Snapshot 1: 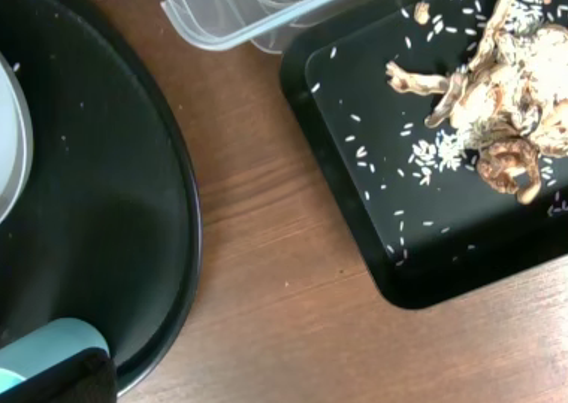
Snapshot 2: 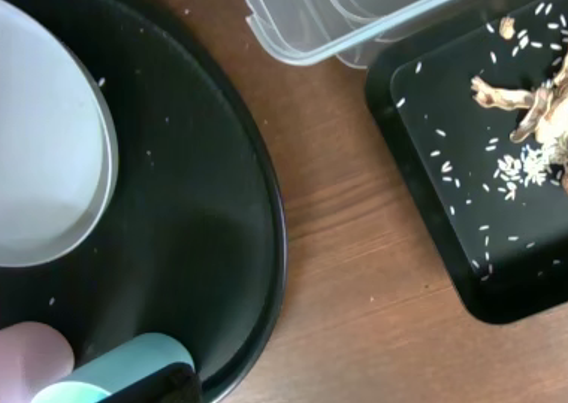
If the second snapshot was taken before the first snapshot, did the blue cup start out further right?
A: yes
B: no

A

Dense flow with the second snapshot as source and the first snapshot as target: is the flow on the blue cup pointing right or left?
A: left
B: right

A

